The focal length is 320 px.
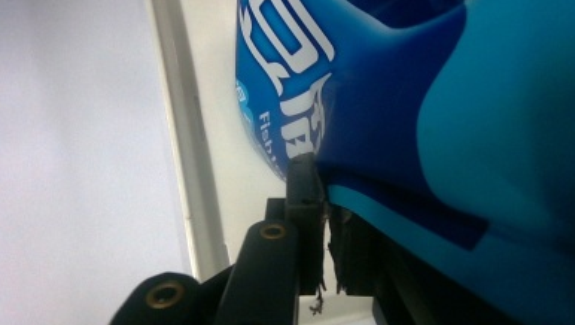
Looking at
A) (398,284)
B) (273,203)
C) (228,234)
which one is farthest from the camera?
(228,234)

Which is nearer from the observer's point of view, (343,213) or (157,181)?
(343,213)

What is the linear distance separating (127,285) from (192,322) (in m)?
0.223

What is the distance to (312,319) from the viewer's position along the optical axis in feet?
0.793

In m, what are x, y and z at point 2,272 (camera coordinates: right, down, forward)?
(-0.210, 0.081, 0.238)

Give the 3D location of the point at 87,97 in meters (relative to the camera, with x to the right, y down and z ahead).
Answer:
(-0.156, -0.050, 0.252)

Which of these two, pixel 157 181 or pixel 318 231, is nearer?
pixel 318 231

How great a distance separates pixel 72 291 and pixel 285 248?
24.6 centimetres

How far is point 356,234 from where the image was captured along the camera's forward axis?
0.256 ft

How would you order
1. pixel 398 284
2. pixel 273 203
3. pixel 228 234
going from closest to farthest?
pixel 398 284
pixel 273 203
pixel 228 234

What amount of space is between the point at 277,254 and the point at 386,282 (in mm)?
27

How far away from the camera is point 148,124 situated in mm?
252

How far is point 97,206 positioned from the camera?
0.245m

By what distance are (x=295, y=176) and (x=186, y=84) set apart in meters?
0.191

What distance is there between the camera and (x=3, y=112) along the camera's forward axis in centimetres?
24.9

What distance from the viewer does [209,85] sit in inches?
10.00

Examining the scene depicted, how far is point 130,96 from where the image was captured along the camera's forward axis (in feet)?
0.831

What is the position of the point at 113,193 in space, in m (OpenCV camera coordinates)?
(-0.132, 0.023, 0.246)

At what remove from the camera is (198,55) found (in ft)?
0.839

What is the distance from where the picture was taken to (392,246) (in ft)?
0.233

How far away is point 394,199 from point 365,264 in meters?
0.019

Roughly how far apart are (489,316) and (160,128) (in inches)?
9.61

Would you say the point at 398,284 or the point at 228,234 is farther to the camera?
the point at 228,234
